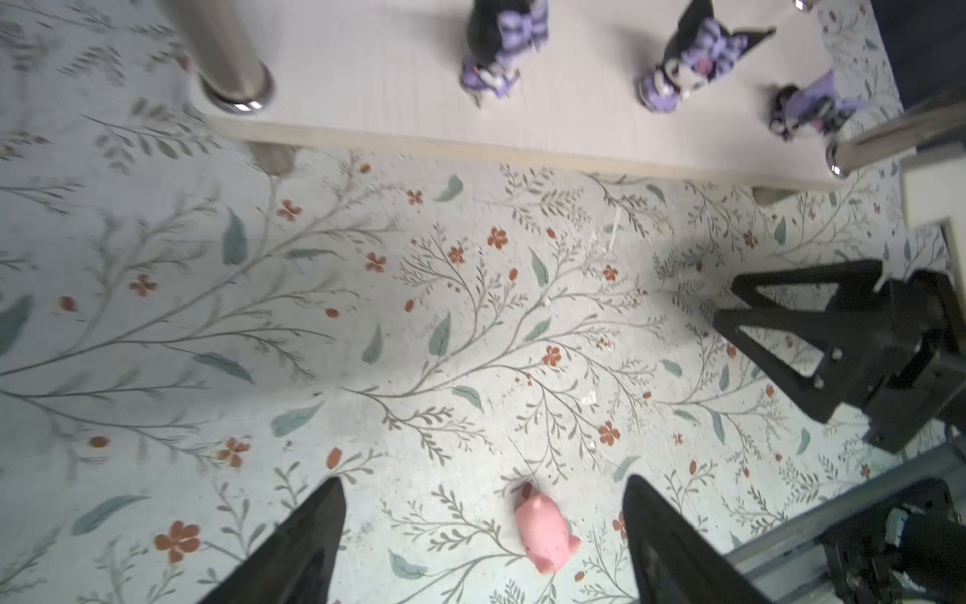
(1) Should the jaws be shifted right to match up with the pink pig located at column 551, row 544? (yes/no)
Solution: Yes.
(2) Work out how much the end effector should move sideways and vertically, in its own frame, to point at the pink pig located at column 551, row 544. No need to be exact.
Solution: Right by 5 centimeters, down by 14 centimeters.
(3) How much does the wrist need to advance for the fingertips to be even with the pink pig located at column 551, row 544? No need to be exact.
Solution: About 7 centimeters.
